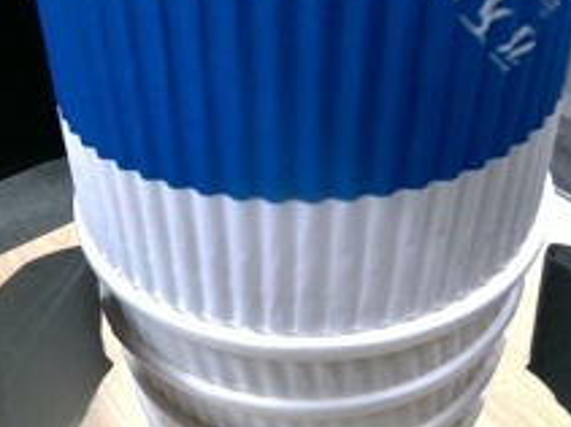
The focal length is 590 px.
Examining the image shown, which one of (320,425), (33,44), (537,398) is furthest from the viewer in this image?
(33,44)

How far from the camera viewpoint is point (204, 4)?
0.04 metres

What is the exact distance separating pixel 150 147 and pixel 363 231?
0.069ft

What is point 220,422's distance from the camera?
0.08 m

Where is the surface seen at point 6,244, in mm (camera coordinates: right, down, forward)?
(-654, 73, 1351)

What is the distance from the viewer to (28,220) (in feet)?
4.60

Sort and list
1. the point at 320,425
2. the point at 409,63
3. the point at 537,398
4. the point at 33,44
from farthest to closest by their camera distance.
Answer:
the point at 33,44 > the point at 537,398 > the point at 320,425 > the point at 409,63

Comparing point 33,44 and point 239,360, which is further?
point 33,44

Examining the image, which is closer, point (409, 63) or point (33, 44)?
point (409, 63)

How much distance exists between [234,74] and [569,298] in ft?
0.22

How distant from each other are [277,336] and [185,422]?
26 mm

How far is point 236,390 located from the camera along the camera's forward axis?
69 mm

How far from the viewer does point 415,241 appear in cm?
5.6

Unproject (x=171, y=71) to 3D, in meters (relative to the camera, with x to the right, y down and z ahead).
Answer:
(-0.009, -0.012, 0.048)

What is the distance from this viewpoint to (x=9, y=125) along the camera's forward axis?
4.560 feet

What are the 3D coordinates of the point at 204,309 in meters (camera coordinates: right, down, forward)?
(-0.009, 0.010, 0.062)

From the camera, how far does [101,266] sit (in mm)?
71

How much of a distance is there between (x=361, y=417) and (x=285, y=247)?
0.095ft

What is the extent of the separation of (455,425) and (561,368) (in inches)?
0.79

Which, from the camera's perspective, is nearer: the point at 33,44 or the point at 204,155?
the point at 204,155

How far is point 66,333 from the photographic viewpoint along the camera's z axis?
0.254ft

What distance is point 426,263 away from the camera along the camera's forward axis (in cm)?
5.9

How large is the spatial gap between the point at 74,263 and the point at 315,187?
0.05 metres
